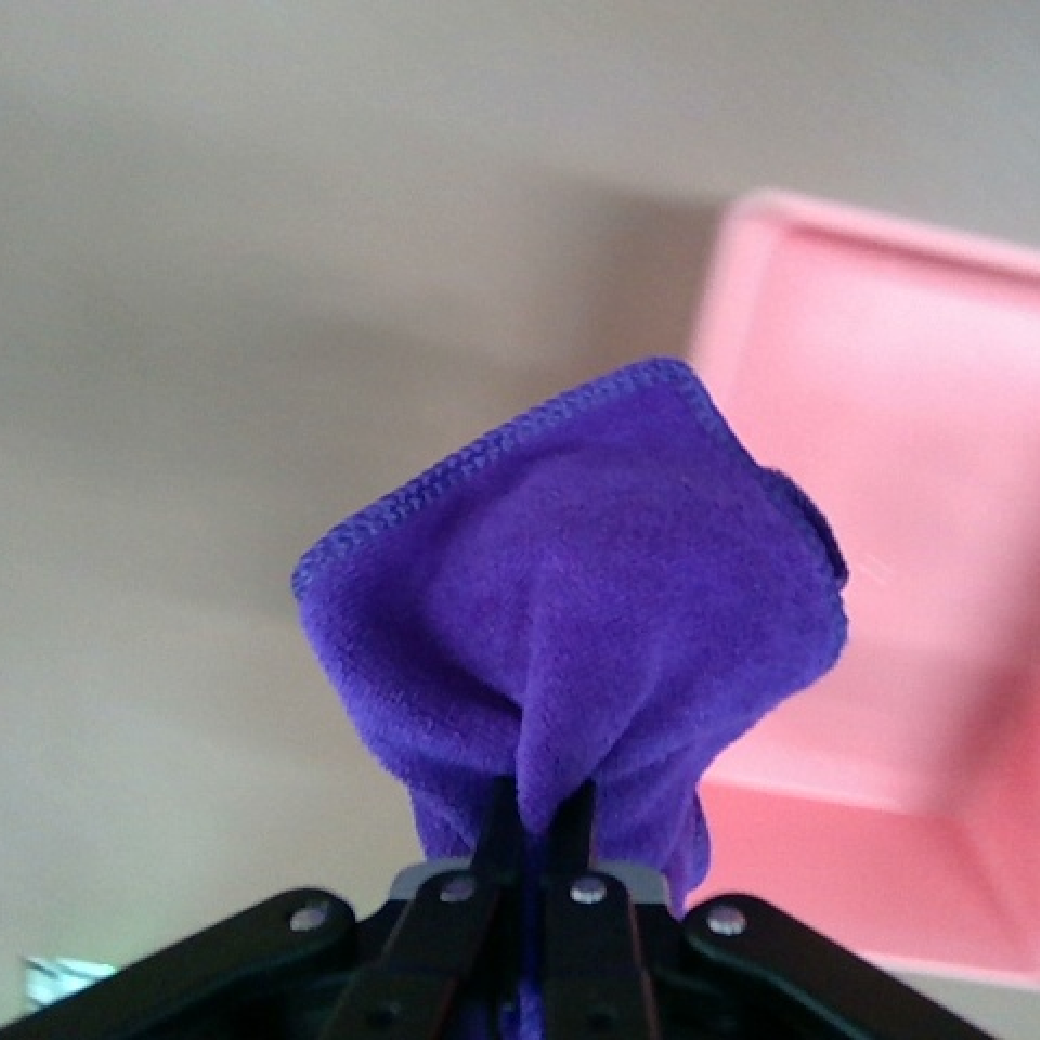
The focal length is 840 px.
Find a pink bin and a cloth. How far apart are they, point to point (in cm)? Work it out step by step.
Pink bin: pixel (1032, 651), depth ≈ 43.7 cm
Cloth: pixel (577, 607), depth ≈ 15.8 cm
Gap in the image plane ≈ 23.6 cm
Depth gap = 43.7 - 15.8 = 27.9 cm
Distance = sqrt(gap in the image plane^2 + depth gap^2) = sqrt(23.6^2 + 27.9^2) = 36.5 cm
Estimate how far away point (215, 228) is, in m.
0.351
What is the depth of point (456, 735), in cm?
16.0
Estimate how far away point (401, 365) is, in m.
0.376
